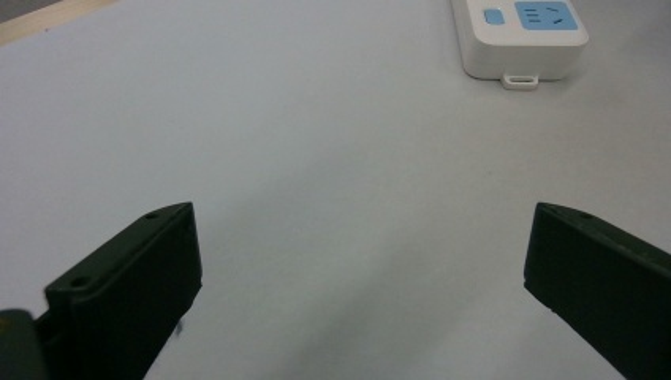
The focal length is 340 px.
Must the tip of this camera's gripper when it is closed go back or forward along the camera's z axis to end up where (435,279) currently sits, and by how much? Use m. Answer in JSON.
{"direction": "forward", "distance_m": 0.050}

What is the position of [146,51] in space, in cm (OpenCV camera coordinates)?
(-15.6, -11.5, 28.1)

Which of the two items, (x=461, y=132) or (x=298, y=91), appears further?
(x=298, y=91)

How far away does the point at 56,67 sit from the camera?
0.274 m

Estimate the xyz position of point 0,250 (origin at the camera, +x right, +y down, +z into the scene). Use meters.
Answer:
(-0.178, 0.032, 0.181)

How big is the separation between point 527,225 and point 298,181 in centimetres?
12.6

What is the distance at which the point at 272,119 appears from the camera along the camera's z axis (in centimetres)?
22.9

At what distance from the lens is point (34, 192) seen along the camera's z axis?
7.99 inches

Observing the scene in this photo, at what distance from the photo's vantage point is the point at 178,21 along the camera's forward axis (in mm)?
306

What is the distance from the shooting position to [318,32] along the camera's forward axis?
0.938 ft

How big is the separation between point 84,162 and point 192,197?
81mm

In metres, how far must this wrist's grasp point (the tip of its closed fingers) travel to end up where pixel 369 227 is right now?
0.069

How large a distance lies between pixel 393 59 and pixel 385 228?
145mm

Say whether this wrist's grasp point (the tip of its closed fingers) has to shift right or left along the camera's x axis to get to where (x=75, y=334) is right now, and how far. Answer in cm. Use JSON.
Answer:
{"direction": "left", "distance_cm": 5.1}

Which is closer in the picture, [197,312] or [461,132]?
[197,312]

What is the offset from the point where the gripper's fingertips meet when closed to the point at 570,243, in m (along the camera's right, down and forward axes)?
(0.044, 0.004, -0.036)

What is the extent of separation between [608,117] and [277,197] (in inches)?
8.43

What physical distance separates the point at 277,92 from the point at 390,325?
172 mm

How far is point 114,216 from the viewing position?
191 mm

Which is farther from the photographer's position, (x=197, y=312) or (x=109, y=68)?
(x=109, y=68)

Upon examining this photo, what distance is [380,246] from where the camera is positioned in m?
0.175

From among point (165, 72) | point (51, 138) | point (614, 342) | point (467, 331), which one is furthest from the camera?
point (165, 72)

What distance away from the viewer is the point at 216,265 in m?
0.172

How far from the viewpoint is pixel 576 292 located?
7.7 cm

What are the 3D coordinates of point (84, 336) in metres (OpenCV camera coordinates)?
(-0.041, 0.024, 0.055)

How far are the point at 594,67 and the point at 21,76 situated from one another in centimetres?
43.3

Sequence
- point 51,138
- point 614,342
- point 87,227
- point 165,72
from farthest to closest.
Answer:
point 165,72, point 51,138, point 87,227, point 614,342
